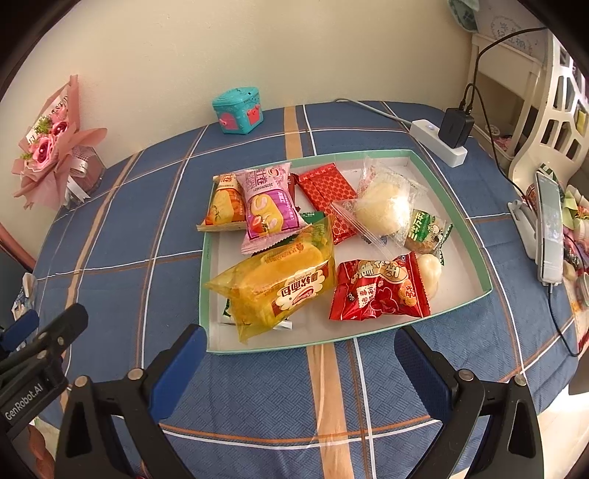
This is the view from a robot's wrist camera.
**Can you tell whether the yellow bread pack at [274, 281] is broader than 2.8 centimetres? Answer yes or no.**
yes

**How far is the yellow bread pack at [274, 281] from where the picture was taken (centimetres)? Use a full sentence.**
The range from the camera to the yellow bread pack at [274, 281] is 15.4 centimetres.

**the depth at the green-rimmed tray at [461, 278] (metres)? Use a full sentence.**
The range from the camera to the green-rimmed tray at [461, 278] is 0.209 metres.

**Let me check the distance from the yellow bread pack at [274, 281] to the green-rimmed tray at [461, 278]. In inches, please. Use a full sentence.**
The yellow bread pack at [274, 281] and the green-rimmed tray at [461, 278] sit about 8.2 inches from each other.

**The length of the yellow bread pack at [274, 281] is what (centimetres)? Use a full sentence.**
Tip to tip, the yellow bread pack at [274, 281] measures about 8.9 centimetres.

